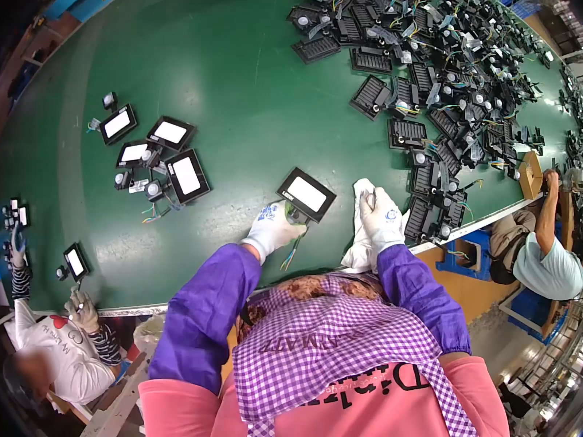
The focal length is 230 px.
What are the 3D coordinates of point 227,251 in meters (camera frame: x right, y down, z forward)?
(-0.105, 0.053, 0.357)

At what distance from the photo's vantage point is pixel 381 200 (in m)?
0.45

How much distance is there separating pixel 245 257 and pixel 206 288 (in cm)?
7.7

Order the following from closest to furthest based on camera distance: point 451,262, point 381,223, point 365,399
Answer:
point 365,399, point 381,223, point 451,262

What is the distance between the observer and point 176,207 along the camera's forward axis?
1.436 ft

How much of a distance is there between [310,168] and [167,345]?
428 millimetres

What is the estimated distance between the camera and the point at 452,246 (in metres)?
1.13

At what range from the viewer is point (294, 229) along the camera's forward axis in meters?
0.41

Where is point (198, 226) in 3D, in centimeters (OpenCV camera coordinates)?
(-21.0, 1.8, 48.0)

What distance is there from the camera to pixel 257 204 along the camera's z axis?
1.592 feet

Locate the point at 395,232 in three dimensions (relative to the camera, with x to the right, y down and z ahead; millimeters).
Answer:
(225, 30, 449)

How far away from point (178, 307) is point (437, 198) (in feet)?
1.89

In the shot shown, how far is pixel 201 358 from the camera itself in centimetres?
22.1

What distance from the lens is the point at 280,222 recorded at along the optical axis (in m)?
0.40

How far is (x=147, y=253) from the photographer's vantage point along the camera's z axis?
48.1 cm

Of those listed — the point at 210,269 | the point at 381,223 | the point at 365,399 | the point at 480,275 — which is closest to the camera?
the point at 365,399

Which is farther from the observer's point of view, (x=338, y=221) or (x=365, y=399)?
(x=338, y=221)

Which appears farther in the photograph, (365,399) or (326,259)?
(326,259)

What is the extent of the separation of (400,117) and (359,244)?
0.33 metres

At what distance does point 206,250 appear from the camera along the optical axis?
19.17 inches

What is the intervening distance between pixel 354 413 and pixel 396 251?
322 mm

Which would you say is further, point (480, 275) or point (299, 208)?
point (480, 275)

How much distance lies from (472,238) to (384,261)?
3.116 feet
